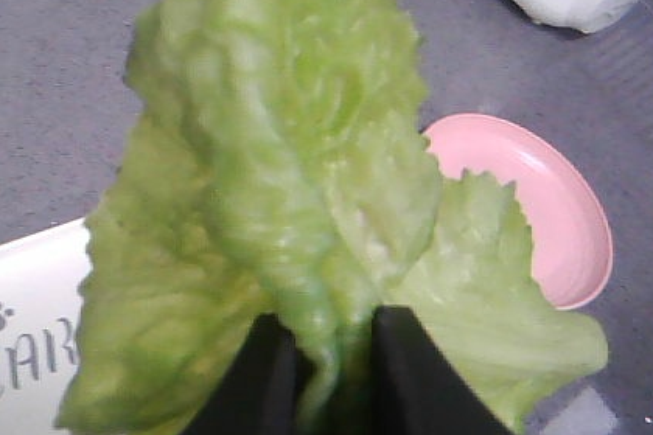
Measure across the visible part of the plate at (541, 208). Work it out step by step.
Physical span ≈ 19.2 cm
Endpoints: (462, 113), (604, 284)
Apparent span = √((604 − 462)² + (284 − 113)²) = 222 px
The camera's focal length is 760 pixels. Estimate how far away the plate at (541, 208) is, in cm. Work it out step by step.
Depth = focal length × physical span ÷ apparent span = 760 × 19.2 ÷ 222 = 65.7 cm
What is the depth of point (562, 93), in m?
0.831
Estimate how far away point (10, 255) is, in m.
0.475
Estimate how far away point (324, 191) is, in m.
0.119
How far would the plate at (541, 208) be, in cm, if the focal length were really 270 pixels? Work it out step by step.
Depth = focal length × physical span ÷ apparent span = 270 × 19.2 ÷ 222 = 23.4 cm
